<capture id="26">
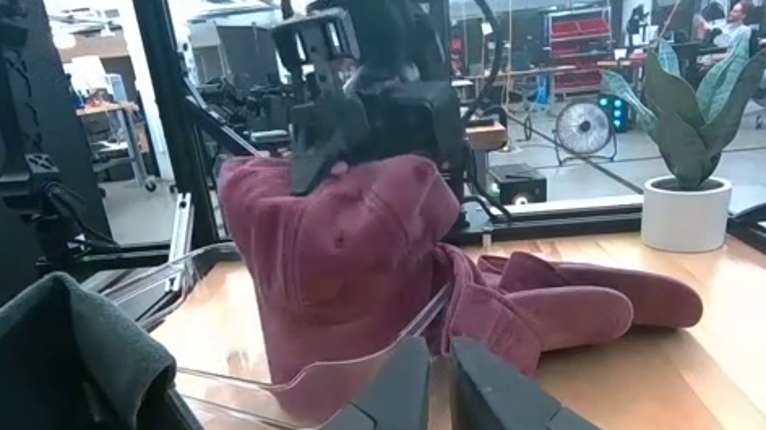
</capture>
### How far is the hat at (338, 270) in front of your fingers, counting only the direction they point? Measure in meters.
0.204 m

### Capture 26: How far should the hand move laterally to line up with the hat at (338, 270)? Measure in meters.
left: 0.039 m

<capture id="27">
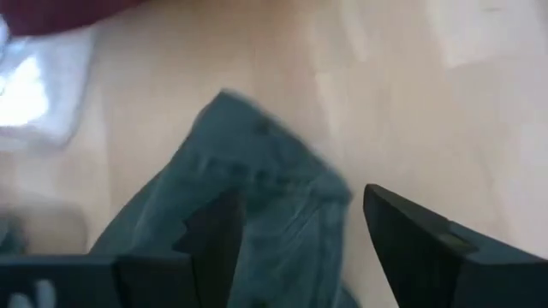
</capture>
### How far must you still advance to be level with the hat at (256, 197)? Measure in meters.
0.078 m

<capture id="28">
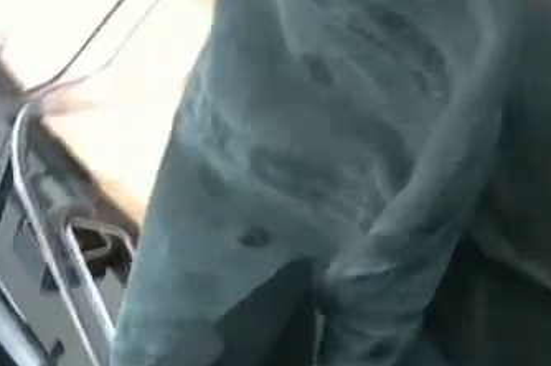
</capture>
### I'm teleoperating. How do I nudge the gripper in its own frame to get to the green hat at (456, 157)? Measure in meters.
right: 0.006 m, up: 0.030 m, back: 0.012 m

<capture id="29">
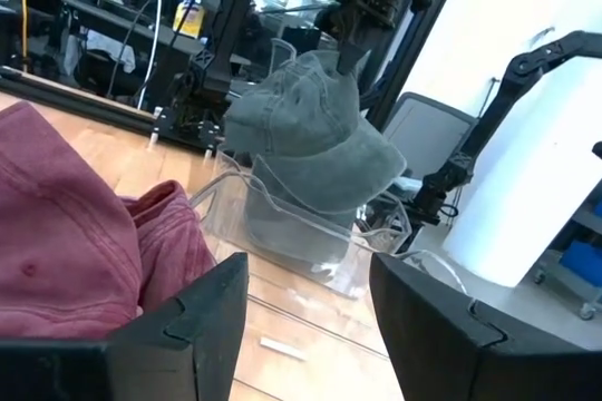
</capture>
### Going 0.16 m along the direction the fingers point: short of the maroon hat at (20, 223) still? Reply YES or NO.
NO

